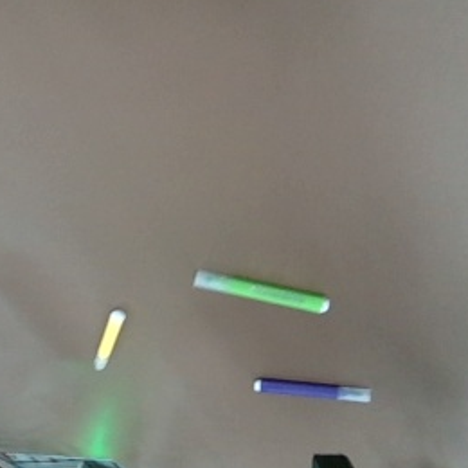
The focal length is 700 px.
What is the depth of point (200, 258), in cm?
67.3
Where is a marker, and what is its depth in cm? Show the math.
Location: (209, 281)
Edges: (196, 278), (328, 305)
Apparent size = √((328 - 196)² + (305 - 278)²) = 135 px
Real size ≈ 13.2 cm
Distance = focal length × real size / apparent size = 700 × 13.2 / 135 = 68.4 cm
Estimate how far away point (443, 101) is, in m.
0.478
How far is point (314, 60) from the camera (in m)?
0.476
